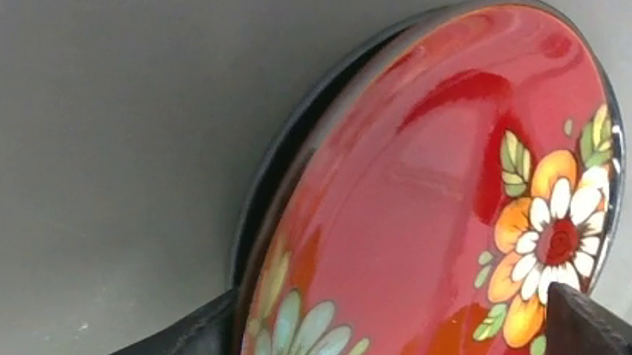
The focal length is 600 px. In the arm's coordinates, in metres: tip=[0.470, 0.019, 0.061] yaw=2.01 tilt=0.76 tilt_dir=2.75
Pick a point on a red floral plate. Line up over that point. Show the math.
Red floral plate: pixel (453, 182)
Where the gripper would land: (366, 275)
Offset right in the picture ≈ 0.030 m
Offset up in the picture ≈ 0.020 m
Picture right, in the arm's axes = (cos(yaw), sin(yaw)) = (cos(2.01), sin(2.01)) = (-0.425, 0.905)
Picture up, in the arm's axes = (-sin(yaw), cos(yaw)) = (-0.905, -0.425)
Move = offset right * picture right + offset up * picture up = 0.030 * (-0.425, 0.905) + 0.020 * (-0.905, -0.425) = (-0.031, 0.019) m
Target = tip + move = (0.470, 0.019) + (-0.031, 0.019) = (0.439, 0.038) m
Length of the move = sqrt((-0.031)^2 + 0.019^2) = 0.036 m
Lined up to begin with (within 0.02 m)? 0.036 >= 0.02, so no
